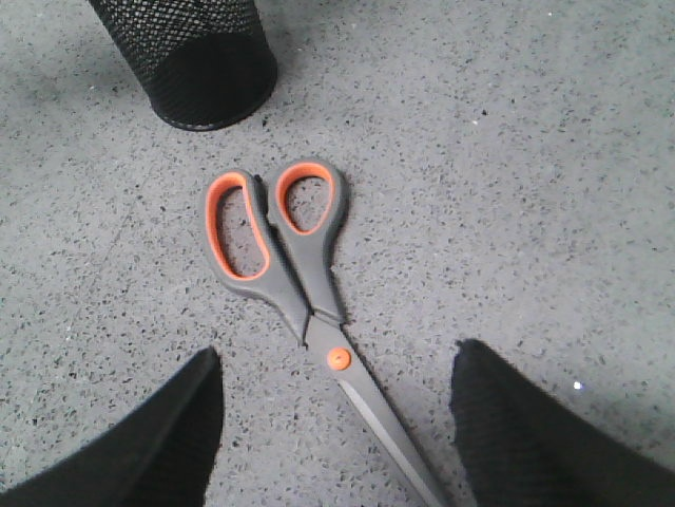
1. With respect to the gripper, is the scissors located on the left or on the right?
Confirmed: left.
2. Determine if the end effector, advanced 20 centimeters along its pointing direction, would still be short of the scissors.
No
